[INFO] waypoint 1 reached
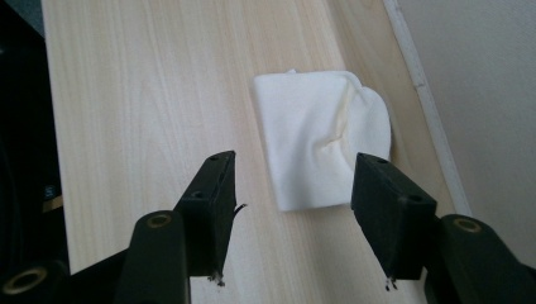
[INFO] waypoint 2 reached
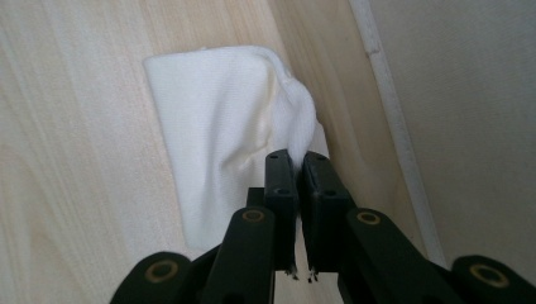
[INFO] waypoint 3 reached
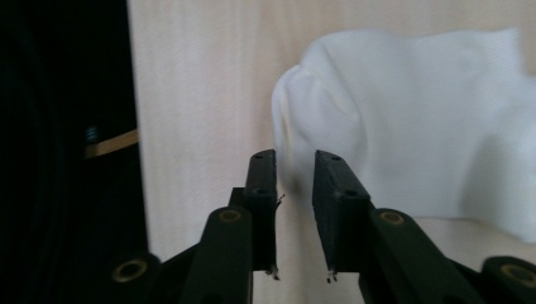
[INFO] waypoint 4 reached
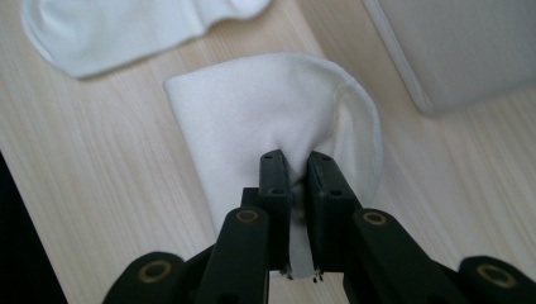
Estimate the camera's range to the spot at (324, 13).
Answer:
6.9 in.
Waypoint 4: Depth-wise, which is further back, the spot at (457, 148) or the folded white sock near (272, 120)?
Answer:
The spot at (457, 148).
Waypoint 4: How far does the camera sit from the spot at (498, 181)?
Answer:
6.8 in.
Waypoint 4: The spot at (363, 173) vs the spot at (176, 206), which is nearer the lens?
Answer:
The spot at (363, 173).
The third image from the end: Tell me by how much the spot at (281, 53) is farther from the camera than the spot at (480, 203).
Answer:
1.4 in.
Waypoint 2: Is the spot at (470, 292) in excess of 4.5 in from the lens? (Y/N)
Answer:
N.
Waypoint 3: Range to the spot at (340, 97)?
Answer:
4.1 in.
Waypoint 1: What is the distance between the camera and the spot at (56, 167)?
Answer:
11.4 in.
